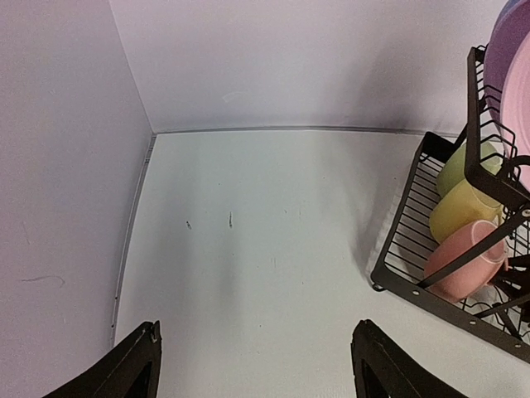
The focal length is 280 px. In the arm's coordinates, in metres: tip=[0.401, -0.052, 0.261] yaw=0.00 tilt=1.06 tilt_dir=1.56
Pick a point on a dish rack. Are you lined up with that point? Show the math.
Dish rack: at (490, 310)
Spot straight below the gripper: (254, 359)
Error right in the picture ≈ 0.273 m
Error up in the picture ≈ 0.013 m
Picture right, in the arm's axes = (cos(yaw), sin(yaw)) = (cos(0.00), sin(0.00)) = (1.000, 0.000)
Picture up, in the arm's axes = (-sin(yaw), cos(yaw)) = (0.000, 1.000)
Move = error right * picture right + error up * picture up = 0.273 * (1.000, 0.000) + 0.013 * (0.000, 1.000) = (0.273, 0.013) m
Target = tip + move = (0.401, -0.052) + (0.273, 0.013) = (0.674, -0.039) m
Distance to move = sqrt(0.273^2 + 0.013^2) = 0.273 m
Lined up (within 0.02 m)? 0.273 >= 0.02, so no
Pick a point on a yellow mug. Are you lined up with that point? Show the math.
Yellow mug: at (464, 206)
Spot straight below the gripper: (254, 359)
Error right in the picture ≈ 0.267 m
Error up in the picture ≈ 0.147 m
Picture right, in the arm's axes = (cos(yaw), sin(yaw)) = (cos(0.00), sin(0.00)) = (1.000, 0.000)
Picture up, in the arm's axes = (-sin(yaw), cos(yaw)) = (0.000, 1.000)
Move = error right * picture right + error up * picture up = 0.267 * (1.000, 0.000) + 0.147 * (0.000, 1.000) = (0.267, 0.147) m
Target = tip + move = (0.401, -0.052) + (0.267, 0.147) = (0.668, 0.095) m
Distance to move = sqrt(0.267^2 + 0.147^2) = 0.305 m
Lined up (within 0.02 m)? 0.305 >= 0.02, so no
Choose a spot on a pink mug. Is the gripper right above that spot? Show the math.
Pink mug: at (460, 283)
Spot straight below the gripper: (254, 359)
Error right in the picture ≈ 0.240 m
Error up in the picture ≈ 0.054 m
Picture right, in the arm's axes = (cos(yaw), sin(yaw)) = (cos(0.00), sin(0.00)) = (1.000, 0.000)
Picture up, in the arm's axes = (-sin(yaw), cos(yaw)) = (0.000, 1.000)
Move = error right * picture right + error up * picture up = 0.240 * (1.000, 0.000) + 0.054 * (0.000, 1.000) = (0.240, 0.054) m
Target = tip + move = (0.401, -0.052) + (0.240, 0.054) = (0.641, 0.002) m
Distance to move = sqrt(0.240^2 + 0.054^2) = 0.246 m
Lined up (within 0.02 m)? 0.246 >= 0.02, so no
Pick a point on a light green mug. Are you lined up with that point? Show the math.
Light green mug: at (451, 174)
Spot straight below the gripper: (254, 359)
Error right in the picture ≈ 0.292 m
Error up in the picture ≈ 0.218 m
Picture right, in the arm's axes = (cos(yaw), sin(yaw)) = (cos(0.00), sin(0.00)) = (1.000, 0.000)
Picture up, in the arm's axes = (-sin(yaw), cos(yaw)) = (0.000, 1.000)
Move = error right * picture right + error up * picture up = 0.292 * (1.000, 0.000) + 0.218 * (0.000, 1.000) = (0.292, 0.218) m
Target = tip + move = (0.401, -0.052) + (0.292, 0.218) = (0.693, 0.166) m
Distance to move = sqrt(0.292^2 + 0.218^2) = 0.364 m
Lined up (within 0.02 m)? 0.364 >= 0.02, so no
